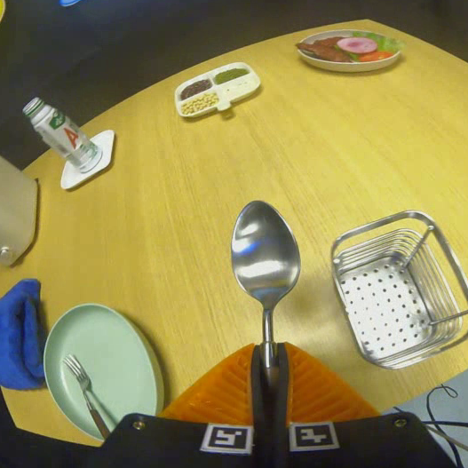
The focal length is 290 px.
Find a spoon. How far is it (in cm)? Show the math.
Location: (262, 248)
Opposite edges: (244, 290), (299, 272)
Span in the image = √((299 − 244)² + (290 − 272)²) = 58 px
Physical span ≈ 3.2 cm
Distance from the camera = focal length × physical span / span in the image = 290 × 3.2 / 58 = 16.0 cm
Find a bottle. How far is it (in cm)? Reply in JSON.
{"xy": [61, 132], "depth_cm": 38.2}
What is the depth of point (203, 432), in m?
0.06
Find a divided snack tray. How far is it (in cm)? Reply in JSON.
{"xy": [218, 95], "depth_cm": 45.5}
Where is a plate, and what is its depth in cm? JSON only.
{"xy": [92, 335], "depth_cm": 28.6}
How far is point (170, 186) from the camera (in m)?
0.38
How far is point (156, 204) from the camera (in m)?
0.38
